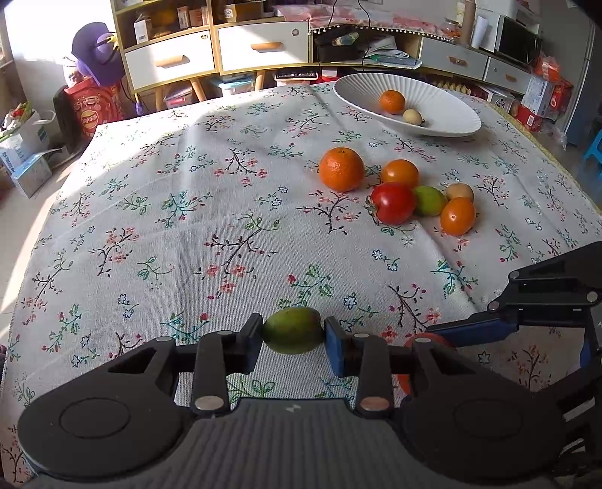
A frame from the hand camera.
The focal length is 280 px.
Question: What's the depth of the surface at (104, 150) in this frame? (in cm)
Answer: roughly 32.8 centimetres

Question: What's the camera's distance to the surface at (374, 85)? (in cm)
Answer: roughly 36.6 centimetres

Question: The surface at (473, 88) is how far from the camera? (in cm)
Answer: roughly 117.3 centimetres

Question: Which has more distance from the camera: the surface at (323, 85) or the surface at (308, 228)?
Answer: the surface at (323, 85)

